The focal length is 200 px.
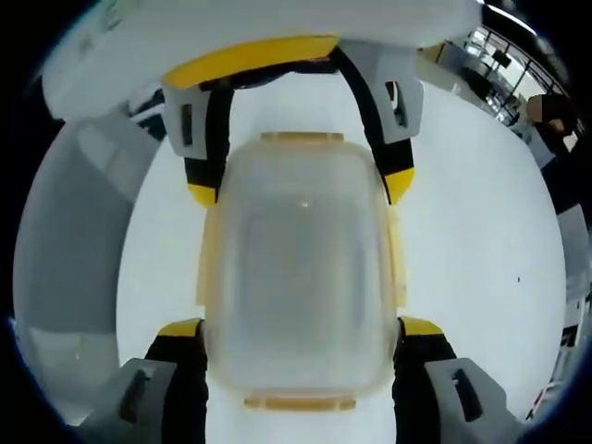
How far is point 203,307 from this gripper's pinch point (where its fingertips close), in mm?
110

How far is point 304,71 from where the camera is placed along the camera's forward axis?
11.71 inches

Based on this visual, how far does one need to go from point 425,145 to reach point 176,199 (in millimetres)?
353

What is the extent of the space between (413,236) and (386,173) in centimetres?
11.8

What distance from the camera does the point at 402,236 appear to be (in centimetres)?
18.5

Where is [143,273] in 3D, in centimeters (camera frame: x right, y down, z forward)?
(-17.7, 5.2, 16.8)

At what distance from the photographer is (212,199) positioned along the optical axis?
0.13 meters

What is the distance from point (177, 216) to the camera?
0.19 meters

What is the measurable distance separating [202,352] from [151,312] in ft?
0.48

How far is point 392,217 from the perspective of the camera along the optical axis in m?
0.19

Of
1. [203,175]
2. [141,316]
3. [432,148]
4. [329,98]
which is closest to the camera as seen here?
[203,175]

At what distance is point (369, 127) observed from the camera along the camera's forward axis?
8.5 centimetres

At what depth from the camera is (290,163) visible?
153 mm

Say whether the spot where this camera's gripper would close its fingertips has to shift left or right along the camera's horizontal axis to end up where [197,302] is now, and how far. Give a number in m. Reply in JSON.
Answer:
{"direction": "left", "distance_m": 0.109}

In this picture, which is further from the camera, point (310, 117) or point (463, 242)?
point (310, 117)

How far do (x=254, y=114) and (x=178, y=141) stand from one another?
202 millimetres

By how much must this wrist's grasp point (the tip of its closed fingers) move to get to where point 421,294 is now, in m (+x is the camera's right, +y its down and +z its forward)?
(0.113, 0.013, 0.036)

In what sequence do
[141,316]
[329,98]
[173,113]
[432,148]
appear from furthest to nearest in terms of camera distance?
[329,98] > [432,148] > [141,316] > [173,113]

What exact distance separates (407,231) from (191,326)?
0.679ft

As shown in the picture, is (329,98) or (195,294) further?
(329,98)

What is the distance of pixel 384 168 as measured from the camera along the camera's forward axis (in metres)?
0.10

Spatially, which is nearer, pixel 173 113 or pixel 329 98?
pixel 173 113

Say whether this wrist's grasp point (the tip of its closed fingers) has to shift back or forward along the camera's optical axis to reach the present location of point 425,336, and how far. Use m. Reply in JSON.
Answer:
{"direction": "back", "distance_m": 0.058}

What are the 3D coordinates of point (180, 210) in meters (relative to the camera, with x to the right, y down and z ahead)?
(-0.135, -0.020, 0.195)

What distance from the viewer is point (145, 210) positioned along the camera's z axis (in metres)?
0.20

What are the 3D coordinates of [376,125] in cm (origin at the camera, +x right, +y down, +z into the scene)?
(3.7, -4.9, 7.9)

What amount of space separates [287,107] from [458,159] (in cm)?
29.2
